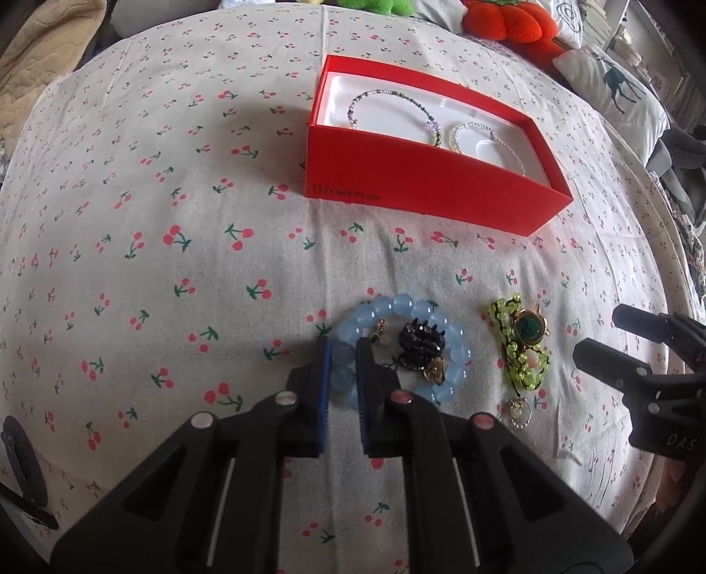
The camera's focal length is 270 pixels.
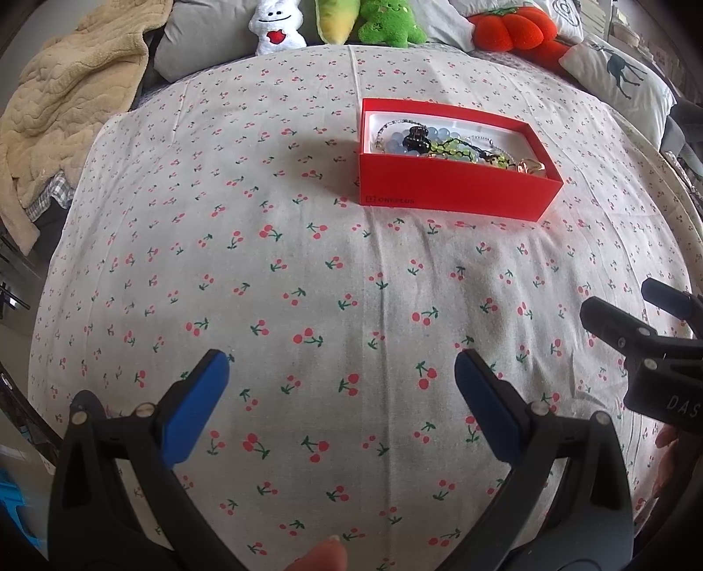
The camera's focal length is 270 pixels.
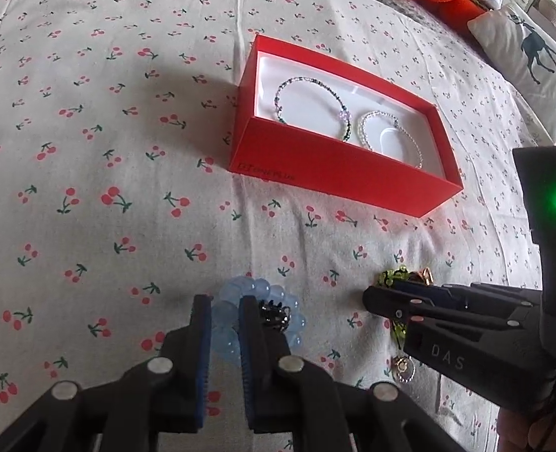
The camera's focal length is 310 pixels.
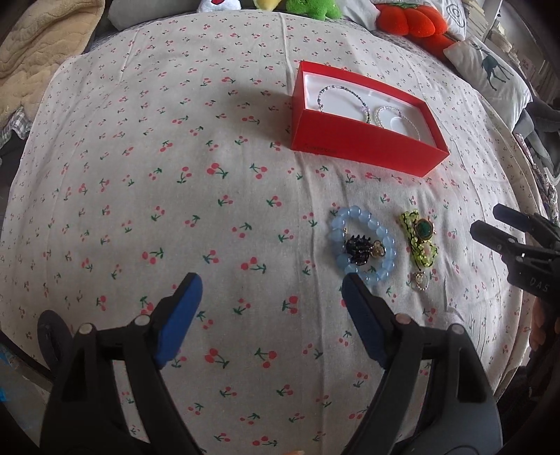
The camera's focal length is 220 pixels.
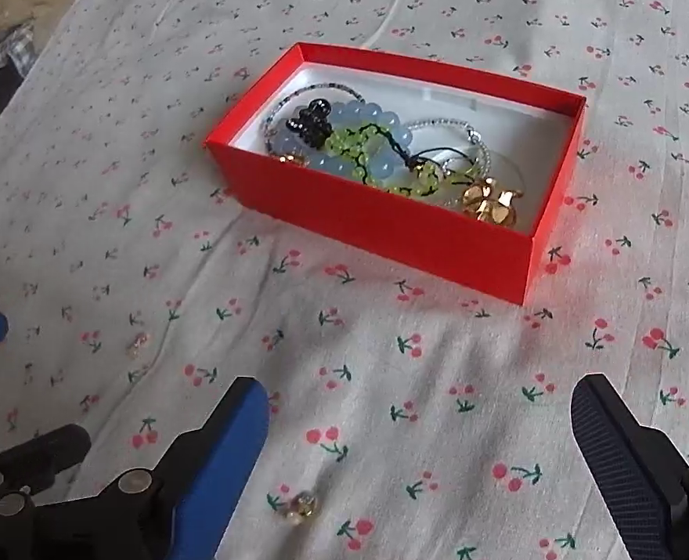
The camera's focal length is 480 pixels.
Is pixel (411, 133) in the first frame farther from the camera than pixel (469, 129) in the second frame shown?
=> No.
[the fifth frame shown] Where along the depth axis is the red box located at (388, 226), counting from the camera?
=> 21.4 cm.
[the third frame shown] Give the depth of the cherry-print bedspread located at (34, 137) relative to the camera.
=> 15.6 cm.
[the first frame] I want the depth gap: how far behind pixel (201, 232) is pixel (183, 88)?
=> 5.3 cm.
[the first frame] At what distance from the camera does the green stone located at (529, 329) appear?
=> 13.1 cm.
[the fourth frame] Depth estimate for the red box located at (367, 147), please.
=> 18.8 cm.
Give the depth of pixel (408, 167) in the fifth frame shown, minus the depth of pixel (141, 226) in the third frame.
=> 5.6 cm.
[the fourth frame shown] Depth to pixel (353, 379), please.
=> 12.3 cm.
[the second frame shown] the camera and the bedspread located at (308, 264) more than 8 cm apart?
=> Yes.
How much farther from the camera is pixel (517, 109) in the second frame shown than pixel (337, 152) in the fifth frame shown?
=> 7.7 cm.
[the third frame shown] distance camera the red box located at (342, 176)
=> 20.7 cm.
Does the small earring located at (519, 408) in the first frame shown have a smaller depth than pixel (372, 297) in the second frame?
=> Yes.
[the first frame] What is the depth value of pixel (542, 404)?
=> 12.2 cm.
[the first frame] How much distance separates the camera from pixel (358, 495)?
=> 9.4 cm.
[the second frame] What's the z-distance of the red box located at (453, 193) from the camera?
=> 19.6 cm.
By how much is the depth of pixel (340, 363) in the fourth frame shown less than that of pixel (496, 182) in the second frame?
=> 4.7 cm.
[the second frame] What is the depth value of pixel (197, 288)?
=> 18.5 cm.
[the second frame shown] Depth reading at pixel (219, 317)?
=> 17.3 cm.
